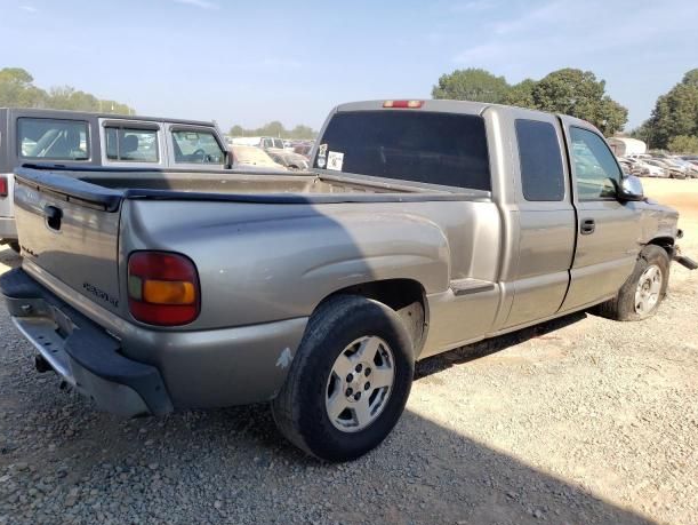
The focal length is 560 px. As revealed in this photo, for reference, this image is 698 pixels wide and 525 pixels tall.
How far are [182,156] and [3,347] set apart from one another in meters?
4.70

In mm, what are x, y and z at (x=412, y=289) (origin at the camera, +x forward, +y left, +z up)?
(3139, -356, -153)

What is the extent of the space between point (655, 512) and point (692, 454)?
27.6 inches

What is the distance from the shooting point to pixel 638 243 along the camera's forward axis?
16.3ft

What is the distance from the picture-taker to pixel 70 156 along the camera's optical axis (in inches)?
278

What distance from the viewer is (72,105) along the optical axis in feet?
189

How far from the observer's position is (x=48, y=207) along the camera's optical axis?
8.97 feet

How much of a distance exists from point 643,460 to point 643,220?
2.58m

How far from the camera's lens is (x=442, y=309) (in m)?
3.21

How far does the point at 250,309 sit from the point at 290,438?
0.77m

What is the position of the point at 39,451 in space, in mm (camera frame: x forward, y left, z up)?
(2793, 1539, -937)

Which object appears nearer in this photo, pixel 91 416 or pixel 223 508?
pixel 223 508

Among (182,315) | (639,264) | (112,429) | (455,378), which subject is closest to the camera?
(182,315)

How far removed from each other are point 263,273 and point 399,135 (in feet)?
7.00

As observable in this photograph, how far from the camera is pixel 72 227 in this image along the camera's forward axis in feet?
8.41

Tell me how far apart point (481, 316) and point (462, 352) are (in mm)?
1027

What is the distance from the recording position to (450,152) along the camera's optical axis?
3.75 m

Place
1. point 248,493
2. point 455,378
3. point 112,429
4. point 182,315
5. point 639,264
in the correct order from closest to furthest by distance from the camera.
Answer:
point 182,315
point 248,493
point 112,429
point 455,378
point 639,264

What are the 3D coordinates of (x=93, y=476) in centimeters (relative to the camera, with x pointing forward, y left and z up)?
(263, 120, -100)

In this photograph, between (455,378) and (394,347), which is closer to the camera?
(394,347)

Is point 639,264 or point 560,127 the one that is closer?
point 560,127

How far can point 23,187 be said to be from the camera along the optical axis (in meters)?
3.21

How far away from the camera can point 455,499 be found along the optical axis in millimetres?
2639
